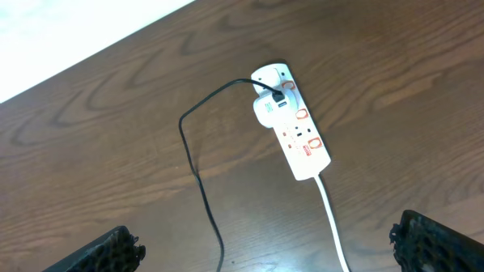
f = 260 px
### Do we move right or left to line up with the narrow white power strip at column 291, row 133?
right

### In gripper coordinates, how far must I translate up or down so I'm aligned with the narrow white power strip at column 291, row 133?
down: 9.6 centimeters

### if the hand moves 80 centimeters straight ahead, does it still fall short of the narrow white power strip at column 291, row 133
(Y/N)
N

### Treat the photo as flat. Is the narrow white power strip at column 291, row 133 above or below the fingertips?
above

